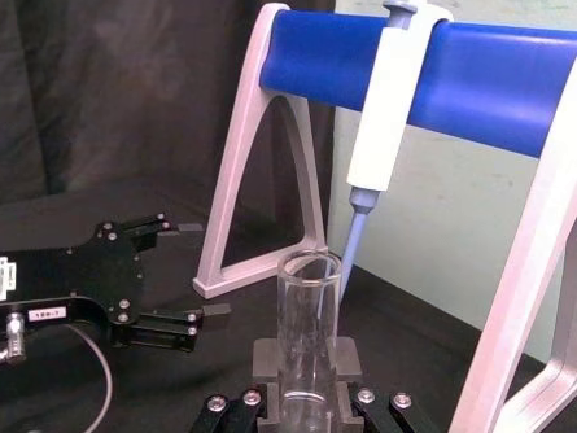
So how far away from us is the spot at pixel (61,208) in this picture? Report lengths in centimetres. Number only. 67.3
Tell me which of the spot at pixel (576,143) and the spot at pixel (71,414) is more distant from the lens. spot at pixel (71,414)
Please compare the spot at pixel (235,180) and the spot at pixel (226,385) and say which is nearer to the camera. spot at pixel (226,385)
